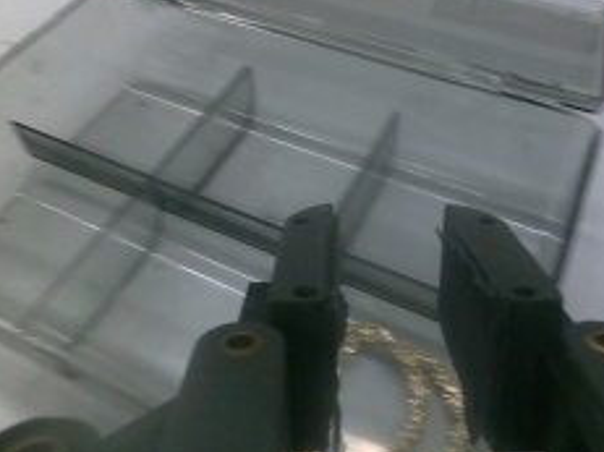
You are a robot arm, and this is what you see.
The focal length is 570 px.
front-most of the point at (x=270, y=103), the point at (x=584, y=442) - the point at (x=584, y=442)
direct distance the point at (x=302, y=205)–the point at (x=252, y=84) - 5.2 cm
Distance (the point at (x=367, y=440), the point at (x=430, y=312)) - 4.0 cm
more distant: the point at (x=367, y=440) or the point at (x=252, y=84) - the point at (x=252, y=84)
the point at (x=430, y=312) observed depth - 16.4 cm
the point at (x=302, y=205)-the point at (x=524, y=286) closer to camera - the point at (x=524, y=286)
